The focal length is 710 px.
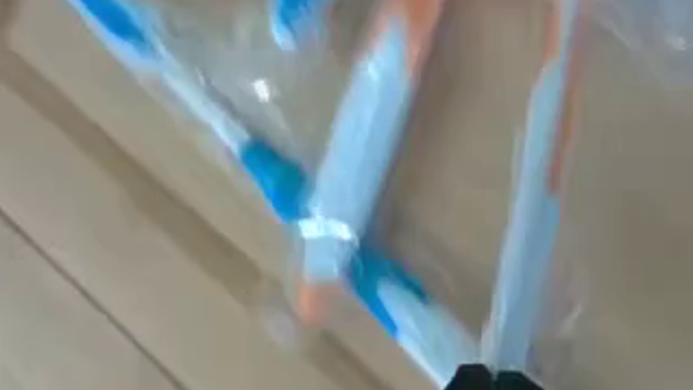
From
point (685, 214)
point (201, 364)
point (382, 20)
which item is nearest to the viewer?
point (685, 214)

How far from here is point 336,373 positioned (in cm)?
17.6

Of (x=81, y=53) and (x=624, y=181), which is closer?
(x=624, y=181)

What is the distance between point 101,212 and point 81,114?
2.8 cm

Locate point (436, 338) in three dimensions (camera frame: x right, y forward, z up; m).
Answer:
(0.021, 0.158, -0.033)

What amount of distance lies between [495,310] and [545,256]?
1.7 centimetres

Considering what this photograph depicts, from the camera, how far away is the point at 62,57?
0.213 metres

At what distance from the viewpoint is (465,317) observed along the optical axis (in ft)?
0.518

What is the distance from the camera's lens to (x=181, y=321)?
0.198 meters

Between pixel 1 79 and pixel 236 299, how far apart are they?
10.1cm

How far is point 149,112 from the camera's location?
19.9 centimetres

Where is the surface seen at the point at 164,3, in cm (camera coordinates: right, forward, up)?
(-4.6, 19.5, 4.9)

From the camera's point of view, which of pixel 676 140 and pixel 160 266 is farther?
pixel 160 266

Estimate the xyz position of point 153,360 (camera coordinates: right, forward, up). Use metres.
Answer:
(-0.054, 0.203, -0.047)

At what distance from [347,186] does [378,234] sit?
1.4cm

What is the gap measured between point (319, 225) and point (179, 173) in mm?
49

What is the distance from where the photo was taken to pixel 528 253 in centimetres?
15.1

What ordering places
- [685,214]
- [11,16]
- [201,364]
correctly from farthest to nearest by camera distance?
[11,16] > [201,364] > [685,214]

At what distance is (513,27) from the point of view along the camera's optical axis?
152 millimetres

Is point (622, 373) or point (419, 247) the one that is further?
point (419, 247)

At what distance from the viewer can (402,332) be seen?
0.528 ft

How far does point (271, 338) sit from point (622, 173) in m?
0.097

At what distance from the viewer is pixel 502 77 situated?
15.3cm
